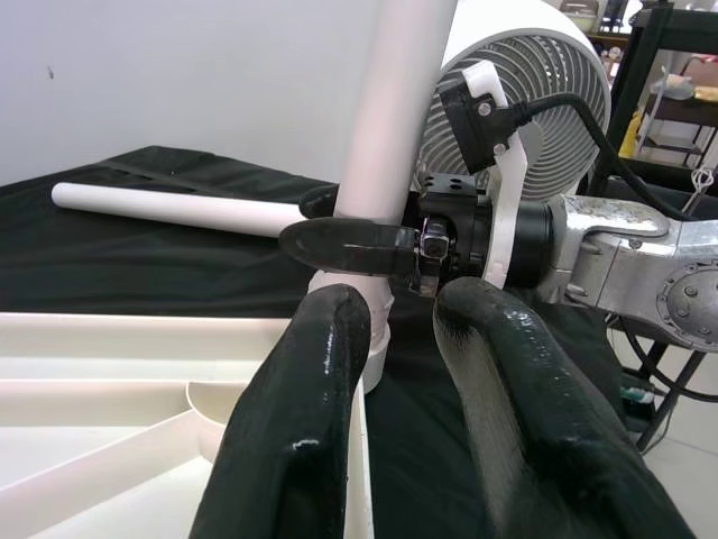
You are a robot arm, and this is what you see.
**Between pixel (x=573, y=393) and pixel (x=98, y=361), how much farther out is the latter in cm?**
21.6 cm

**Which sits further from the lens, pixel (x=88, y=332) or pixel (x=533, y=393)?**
pixel (x=88, y=332)

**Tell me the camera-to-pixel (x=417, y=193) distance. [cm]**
25.4 cm

